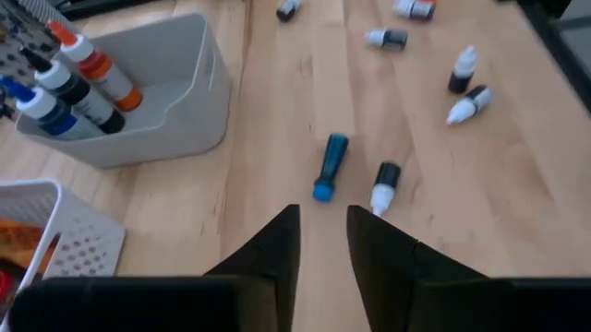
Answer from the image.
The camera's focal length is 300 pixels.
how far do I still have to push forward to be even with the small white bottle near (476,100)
About 18.1 centimeters.
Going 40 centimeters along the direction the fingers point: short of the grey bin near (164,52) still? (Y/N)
N.
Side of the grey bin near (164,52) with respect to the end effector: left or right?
Left.
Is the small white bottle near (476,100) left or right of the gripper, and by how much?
15.3 centimeters to the right.
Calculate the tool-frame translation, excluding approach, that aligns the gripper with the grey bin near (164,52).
17.5 centimeters to the left, then 6.6 centimeters up.
